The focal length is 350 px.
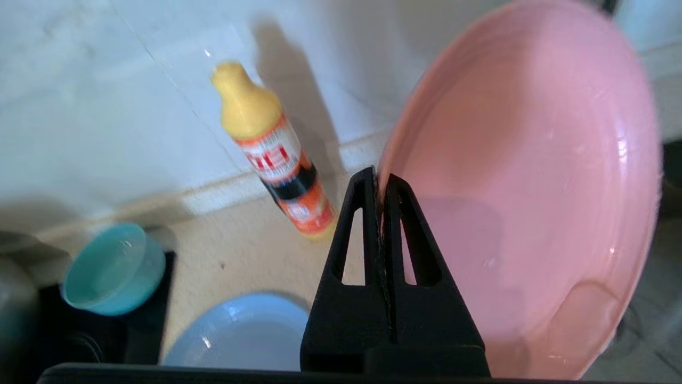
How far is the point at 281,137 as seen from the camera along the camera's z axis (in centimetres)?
30.8

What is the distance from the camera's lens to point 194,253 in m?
0.477

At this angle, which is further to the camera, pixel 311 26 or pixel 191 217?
pixel 191 217

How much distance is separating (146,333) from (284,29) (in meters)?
0.392

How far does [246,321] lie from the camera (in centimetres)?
40.3

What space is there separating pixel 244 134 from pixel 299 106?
148mm

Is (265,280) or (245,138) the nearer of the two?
(245,138)

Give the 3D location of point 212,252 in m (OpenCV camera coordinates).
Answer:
(-0.176, 0.076, 0.469)

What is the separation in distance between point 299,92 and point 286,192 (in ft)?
0.441

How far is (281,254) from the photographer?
43.8cm

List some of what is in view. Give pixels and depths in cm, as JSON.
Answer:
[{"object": "soap bottle", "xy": [274, 154], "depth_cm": 31.2}]

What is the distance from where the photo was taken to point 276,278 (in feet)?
1.381

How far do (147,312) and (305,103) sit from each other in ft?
1.093

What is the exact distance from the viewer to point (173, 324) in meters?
0.422

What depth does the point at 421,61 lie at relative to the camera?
405mm

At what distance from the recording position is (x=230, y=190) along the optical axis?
490 millimetres

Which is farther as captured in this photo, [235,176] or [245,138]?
[235,176]

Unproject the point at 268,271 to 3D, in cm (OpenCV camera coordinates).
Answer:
(-9.1, 9.3, 42.9)
